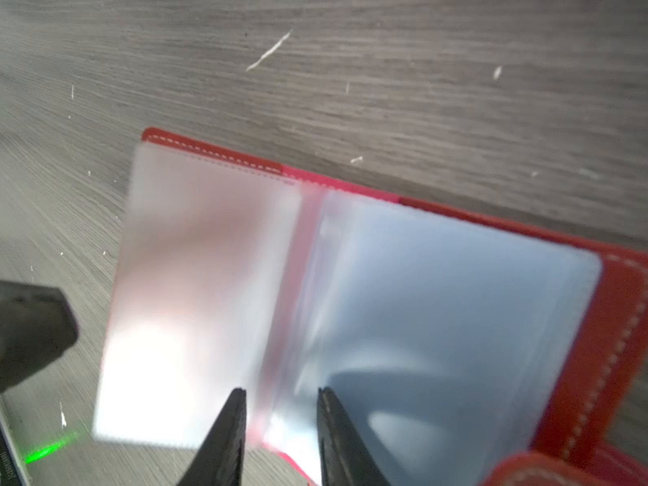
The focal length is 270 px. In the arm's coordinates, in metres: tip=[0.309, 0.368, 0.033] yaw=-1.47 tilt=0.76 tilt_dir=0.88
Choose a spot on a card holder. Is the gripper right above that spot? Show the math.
Card holder: pixel (604, 336)
Spot straight below the gripper: (297, 388)
Error right in the picture ≈ 0.080 m
Error up in the picture ≈ 0.029 m
Picture right, in the arm's axes = (cos(yaw), sin(yaw)) = (cos(-1.47), sin(-1.47)) = (0.101, -0.995)
Picture up, in the arm's axes = (-sin(yaw), cos(yaw)) = (0.995, 0.101)
Move = error right × picture right + error up × picture up = 0.080 × (0.101, -0.995) + 0.029 × (0.995, 0.101) = (0.037, -0.077) m
Target = tip + move = (0.309, 0.368) + (0.037, -0.077) = (0.346, 0.291) m
Distance to move = √(0.037² + (-0.077)²) = 0.085 m
Lined up (within 0.02 m)? 0.085 ≥ 0.02, so no
